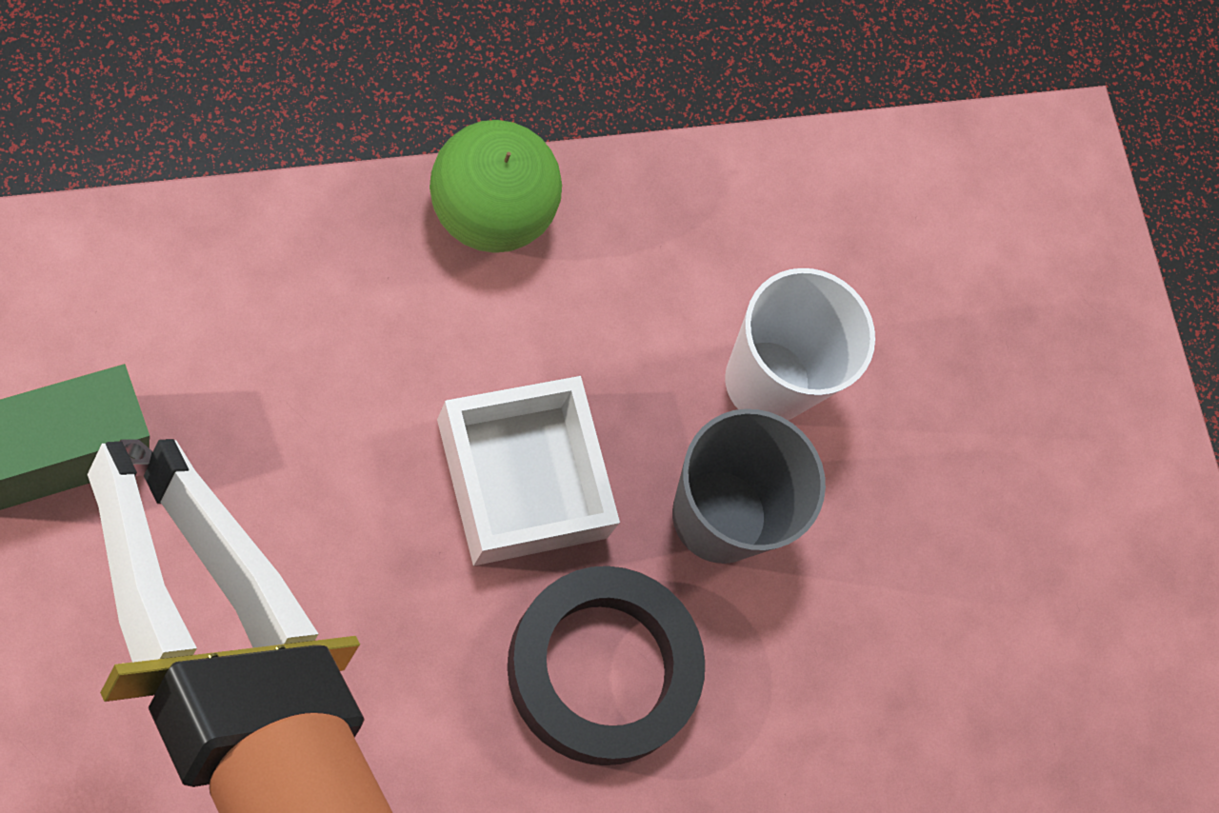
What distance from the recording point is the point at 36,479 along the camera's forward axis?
122.7 centimetres

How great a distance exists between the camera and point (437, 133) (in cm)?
217.6

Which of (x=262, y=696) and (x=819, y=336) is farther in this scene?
(x=819, y=336)

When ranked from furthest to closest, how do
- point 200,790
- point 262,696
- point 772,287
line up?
point 772,287 > point 200,790 > point 262,696

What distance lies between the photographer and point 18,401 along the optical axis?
1.220 m

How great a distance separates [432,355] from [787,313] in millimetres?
220

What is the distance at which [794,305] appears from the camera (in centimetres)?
134.5

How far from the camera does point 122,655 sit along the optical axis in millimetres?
1244

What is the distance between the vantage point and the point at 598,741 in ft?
4.140

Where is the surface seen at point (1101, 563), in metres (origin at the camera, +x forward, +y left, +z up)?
(1.392, -0.313, -0.100)

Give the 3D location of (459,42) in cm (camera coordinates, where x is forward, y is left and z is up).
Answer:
(221.3, 15.2, 36.8)

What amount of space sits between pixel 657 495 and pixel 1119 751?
327 mm

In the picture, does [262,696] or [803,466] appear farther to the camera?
[803,466]

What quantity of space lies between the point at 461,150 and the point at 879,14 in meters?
1.112

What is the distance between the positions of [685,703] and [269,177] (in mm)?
413

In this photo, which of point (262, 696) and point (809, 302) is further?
point (809, 302)

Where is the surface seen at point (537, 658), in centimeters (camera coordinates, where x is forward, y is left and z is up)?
(127.0, 4.2, -14.6)

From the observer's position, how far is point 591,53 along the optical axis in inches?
88.23

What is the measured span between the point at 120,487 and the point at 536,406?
37.5 cm

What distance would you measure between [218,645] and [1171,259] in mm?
1363

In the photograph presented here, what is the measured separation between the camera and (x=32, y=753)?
1.217m

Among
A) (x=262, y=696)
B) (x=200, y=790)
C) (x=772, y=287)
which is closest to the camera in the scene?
(x=262, y=696)

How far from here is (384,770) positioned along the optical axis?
4.117 feet
